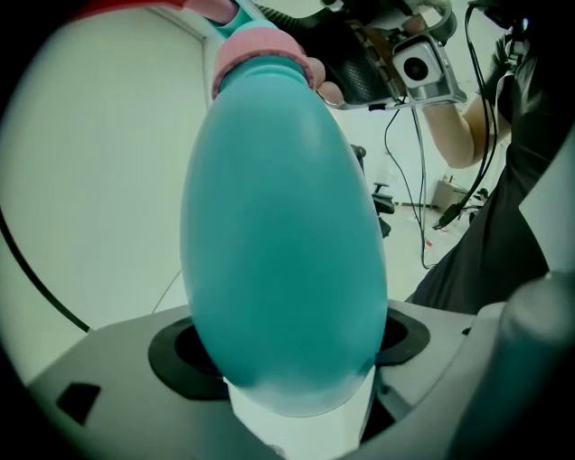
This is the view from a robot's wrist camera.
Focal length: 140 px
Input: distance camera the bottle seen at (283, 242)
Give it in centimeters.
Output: 6.4 cm
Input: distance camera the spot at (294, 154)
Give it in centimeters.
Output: 6.6 cm
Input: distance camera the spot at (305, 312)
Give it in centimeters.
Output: 6.4 cm
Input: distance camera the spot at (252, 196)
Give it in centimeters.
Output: 6.6 cm
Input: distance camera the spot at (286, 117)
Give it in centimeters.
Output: 6.6 cm
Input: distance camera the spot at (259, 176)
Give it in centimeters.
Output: 6.6 cm
